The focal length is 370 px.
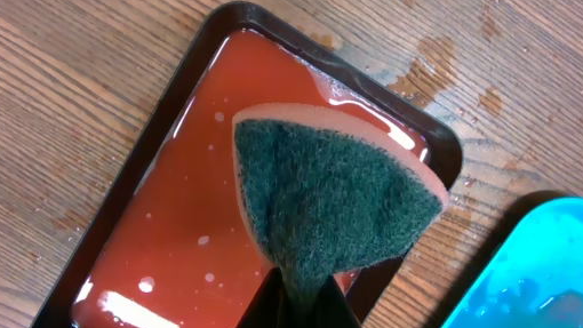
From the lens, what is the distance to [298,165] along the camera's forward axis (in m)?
0.089

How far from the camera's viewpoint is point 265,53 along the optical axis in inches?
10.11

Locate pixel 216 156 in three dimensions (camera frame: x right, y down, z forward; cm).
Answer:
(-5.4, -0.6, 26.8)

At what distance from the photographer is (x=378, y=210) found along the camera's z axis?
89 millimetres

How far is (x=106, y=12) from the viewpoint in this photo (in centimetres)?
25.7

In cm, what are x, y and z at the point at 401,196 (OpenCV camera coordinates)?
(2.7, 0.8, 9.0)

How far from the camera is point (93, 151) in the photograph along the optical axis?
0.268 meters

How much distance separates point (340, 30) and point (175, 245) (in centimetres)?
19.7

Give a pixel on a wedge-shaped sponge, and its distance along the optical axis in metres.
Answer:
[326,194], 0.087 metres

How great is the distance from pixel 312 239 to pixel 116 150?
226 millimetres

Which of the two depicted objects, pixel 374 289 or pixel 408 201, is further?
pixel 374 289

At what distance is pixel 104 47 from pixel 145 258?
154 millimetres

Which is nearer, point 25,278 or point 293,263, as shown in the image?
point 293,263

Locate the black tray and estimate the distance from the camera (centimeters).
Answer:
(177, 224), 27.4 centimeters

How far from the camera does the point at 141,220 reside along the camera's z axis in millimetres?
271

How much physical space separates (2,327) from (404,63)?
1.170 ft

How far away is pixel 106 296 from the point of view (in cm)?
27.7

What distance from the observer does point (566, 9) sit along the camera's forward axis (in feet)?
0.880

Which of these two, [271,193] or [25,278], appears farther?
[25,278]
